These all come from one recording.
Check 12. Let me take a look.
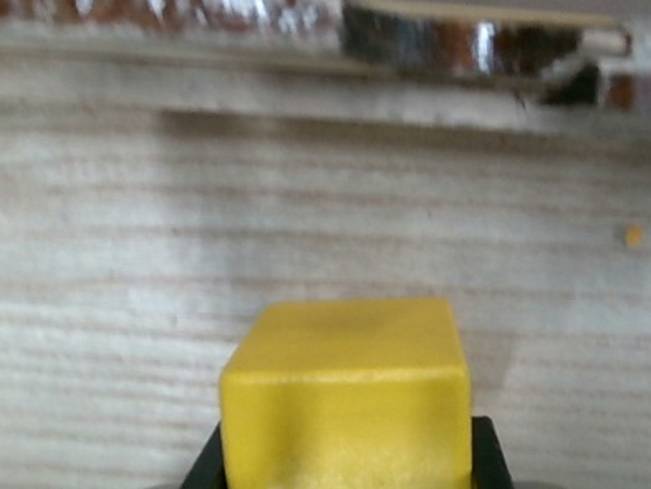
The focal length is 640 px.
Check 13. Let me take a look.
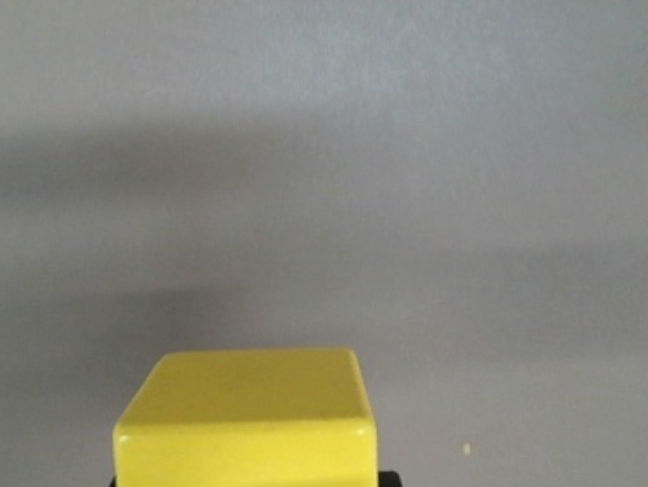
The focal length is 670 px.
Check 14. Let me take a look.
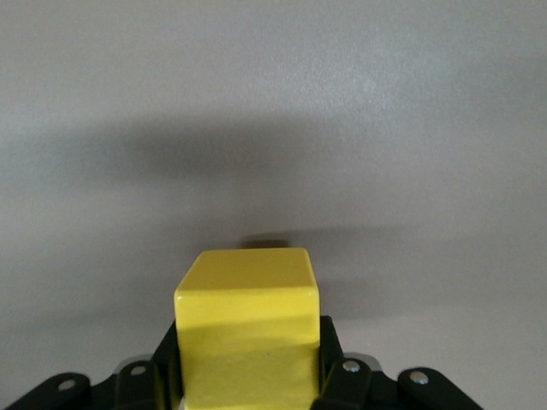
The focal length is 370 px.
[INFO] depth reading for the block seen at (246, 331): 4.9 inches
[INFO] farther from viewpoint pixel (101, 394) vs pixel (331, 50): Pixel (331, 50)
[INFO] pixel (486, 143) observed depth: 6.7 inches
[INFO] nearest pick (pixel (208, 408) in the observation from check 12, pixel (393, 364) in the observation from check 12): Pixel (393, 364) in the observation from check 12
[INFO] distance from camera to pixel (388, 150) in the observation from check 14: 6.7 inches
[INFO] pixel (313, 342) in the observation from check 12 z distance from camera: 5.7 inches
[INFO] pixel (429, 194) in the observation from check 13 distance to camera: 10.9 inches
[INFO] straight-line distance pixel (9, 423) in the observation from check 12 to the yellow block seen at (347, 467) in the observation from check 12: 4.3 inches
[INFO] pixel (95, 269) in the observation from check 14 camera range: 7.3 inches
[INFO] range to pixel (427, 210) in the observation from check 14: 7.0 inches
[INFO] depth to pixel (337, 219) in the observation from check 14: 7.0 inches
